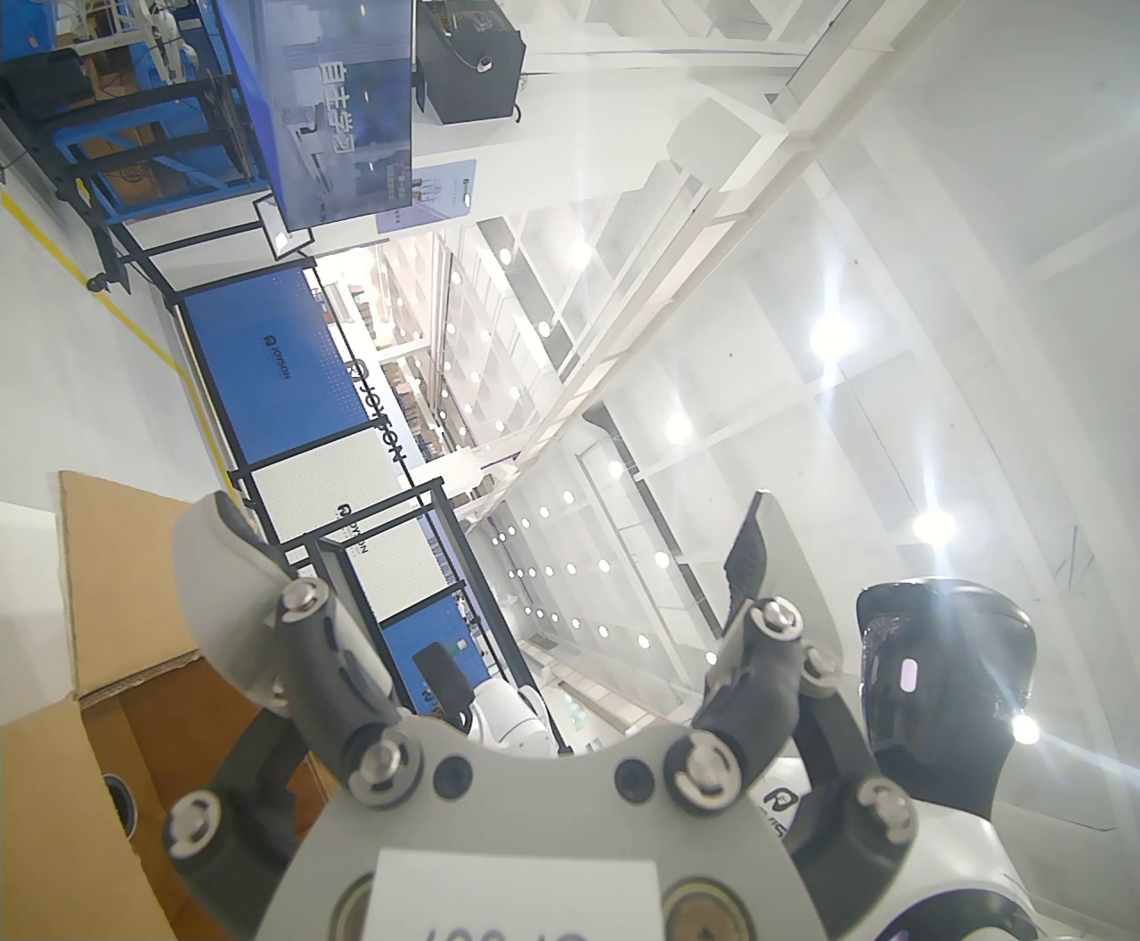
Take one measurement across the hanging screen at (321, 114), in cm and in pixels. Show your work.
Real span ~ 81.1 cm
Edge pixels: (250, 114), (410, 114)
Span in the image = 410 - 250 = 160 px
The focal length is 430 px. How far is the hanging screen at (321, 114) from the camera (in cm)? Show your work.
Depth = focal length * real span / span in the image = 430 * 81.1 / 160 = 218.0 cm
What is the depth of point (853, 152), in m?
3.89
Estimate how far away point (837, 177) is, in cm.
410.3
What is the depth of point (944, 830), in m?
0.37
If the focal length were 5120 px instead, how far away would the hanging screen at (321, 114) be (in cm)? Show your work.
Depth = focal length * real span / span in the image = 5120 * 81.1 / 160 = 2595.2 cm
